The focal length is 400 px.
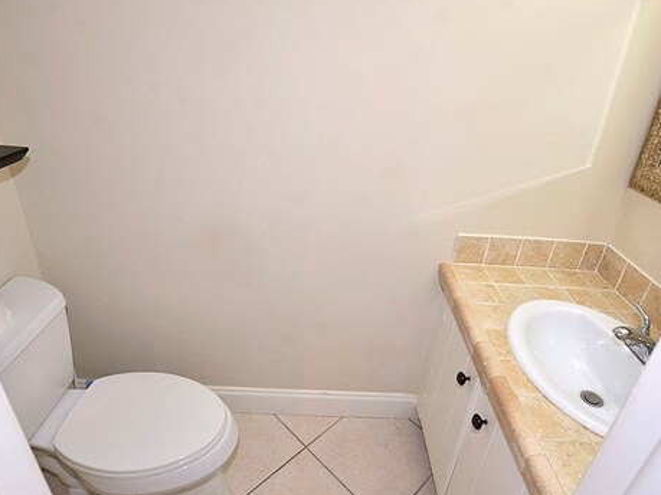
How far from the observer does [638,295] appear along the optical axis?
122 cm

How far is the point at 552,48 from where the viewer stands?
1.11m

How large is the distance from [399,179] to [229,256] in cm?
64

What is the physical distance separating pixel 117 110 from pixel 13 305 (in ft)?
2.19

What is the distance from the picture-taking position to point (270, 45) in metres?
1.12

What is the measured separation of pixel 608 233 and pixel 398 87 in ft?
2.95

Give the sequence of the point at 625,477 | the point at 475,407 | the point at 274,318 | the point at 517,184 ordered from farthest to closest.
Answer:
the point at 274,318 → the point at 517,184 → the point at 475,407 → the point at 625,477

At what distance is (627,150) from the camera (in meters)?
1.24

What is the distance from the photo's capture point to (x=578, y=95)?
1.16 meters

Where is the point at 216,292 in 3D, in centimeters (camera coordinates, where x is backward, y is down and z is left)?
(-150, 17, 42)

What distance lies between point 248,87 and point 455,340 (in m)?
1.00

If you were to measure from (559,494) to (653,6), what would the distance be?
1.23 metres

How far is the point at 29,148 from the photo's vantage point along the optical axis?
4.11ft

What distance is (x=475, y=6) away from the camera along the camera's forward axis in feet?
3.50

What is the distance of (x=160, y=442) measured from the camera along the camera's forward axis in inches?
47.0

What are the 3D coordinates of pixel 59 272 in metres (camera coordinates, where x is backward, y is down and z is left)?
(-1.47, 0.09, 0.97)

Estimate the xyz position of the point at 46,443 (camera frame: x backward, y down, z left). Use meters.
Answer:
(-1.22, 0.58, 0.84)

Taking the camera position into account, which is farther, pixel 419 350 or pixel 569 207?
pixel 419 350

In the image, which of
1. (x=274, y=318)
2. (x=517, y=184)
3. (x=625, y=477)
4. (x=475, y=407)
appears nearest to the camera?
(x=625, y=477)

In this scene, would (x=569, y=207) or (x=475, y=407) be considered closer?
(x=475, y=407)

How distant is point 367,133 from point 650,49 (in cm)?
82

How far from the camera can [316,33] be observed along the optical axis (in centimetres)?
110

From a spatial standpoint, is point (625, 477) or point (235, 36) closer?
point (625, 477)
